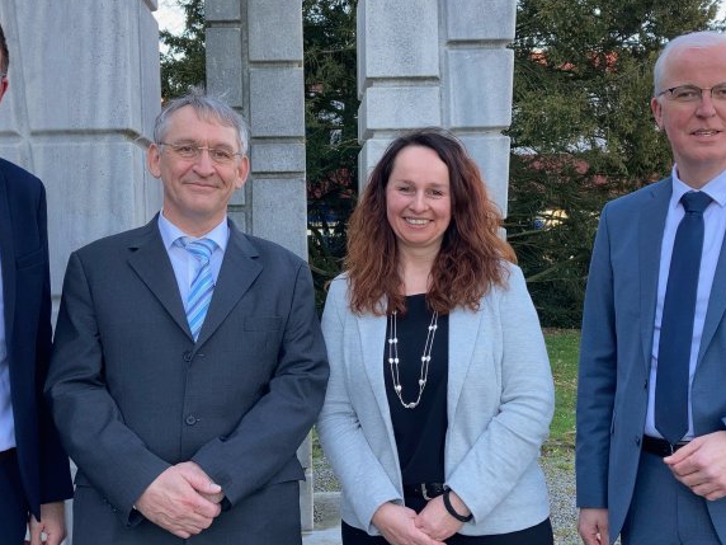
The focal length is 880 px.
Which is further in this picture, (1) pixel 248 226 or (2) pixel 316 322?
(1) pixel 248 226

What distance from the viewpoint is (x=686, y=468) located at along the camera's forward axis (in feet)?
7.96

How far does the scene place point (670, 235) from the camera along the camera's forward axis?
2.71 metres

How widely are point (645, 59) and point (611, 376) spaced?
16850 mm

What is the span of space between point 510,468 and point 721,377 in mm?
648

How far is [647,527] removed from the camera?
2.62 metres

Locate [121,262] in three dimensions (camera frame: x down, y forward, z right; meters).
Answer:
(-0.03, 2.63, -0.73)

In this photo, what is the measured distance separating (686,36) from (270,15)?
5.32m

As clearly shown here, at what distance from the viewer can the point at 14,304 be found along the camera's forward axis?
258cm

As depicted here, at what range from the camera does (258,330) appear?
2.62 m

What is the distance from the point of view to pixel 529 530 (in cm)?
273

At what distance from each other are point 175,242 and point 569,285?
16404mm

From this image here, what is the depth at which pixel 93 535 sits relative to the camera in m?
2.52

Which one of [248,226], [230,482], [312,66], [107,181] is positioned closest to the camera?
[230,482]

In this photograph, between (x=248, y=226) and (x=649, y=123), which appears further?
(x=649, y=123)

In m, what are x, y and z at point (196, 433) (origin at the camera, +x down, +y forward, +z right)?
(0.46, 2.52, -0.48)

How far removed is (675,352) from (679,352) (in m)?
0.01

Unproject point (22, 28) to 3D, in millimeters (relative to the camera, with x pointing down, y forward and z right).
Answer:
(-981, 3496, -1372)

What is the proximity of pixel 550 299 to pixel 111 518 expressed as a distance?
17442 mm

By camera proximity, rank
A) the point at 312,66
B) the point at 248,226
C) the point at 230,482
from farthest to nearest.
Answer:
the point at 312,66 → the point at 248,226 → the point at 230,482

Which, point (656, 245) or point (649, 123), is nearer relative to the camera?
point (656, 245)

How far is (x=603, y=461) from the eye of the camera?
9.26ft

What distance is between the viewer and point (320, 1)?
15688mm
